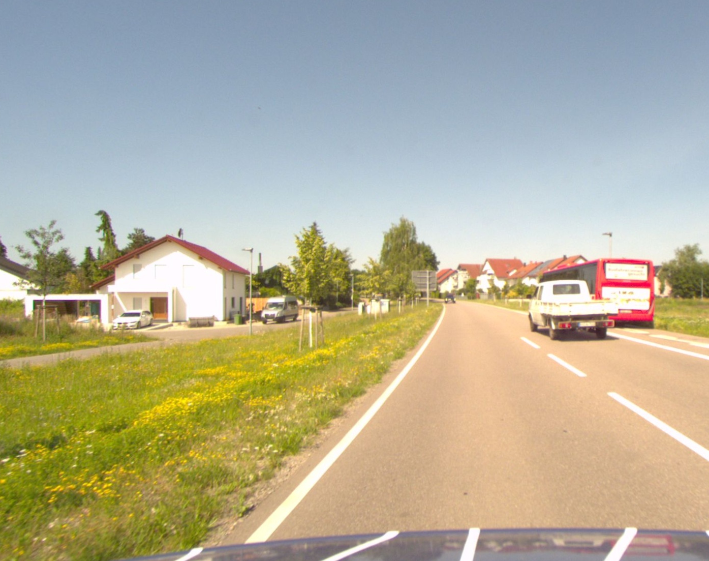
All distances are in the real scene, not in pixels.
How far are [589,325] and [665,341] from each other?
10.1 ft

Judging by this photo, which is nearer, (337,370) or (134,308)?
(337,370)

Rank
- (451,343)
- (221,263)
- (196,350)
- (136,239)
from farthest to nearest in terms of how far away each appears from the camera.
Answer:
(136,239) → (221,263) → (196,350) → (451,343)

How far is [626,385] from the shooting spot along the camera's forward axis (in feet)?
23.4

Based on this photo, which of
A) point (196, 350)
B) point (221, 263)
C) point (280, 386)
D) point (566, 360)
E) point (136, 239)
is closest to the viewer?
point (280, 386)

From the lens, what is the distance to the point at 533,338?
598 inches

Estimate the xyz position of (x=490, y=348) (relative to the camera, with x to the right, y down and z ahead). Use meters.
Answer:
(4.12, 2.04, 13.26)

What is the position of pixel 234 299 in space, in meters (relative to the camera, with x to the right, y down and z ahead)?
(-11.82, 2.10, 54.59)

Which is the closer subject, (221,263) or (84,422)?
(84,422)

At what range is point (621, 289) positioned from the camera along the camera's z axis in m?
17.1

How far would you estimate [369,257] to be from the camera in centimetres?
3055

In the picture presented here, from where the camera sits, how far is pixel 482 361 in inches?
430

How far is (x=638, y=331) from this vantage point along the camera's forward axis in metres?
16.5

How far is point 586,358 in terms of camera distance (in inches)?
409

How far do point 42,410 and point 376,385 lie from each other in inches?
260

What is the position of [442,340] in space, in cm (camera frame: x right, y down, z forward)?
(338, 219, 1677)

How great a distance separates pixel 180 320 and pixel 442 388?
149 ft

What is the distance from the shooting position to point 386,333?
61.1 feet

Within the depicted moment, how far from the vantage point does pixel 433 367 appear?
10572 millimetres

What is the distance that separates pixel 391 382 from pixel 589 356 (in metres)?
5.25

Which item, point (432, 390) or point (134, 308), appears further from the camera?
point (134, 308)

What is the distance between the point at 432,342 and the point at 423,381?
7.36m

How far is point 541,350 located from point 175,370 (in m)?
10.5
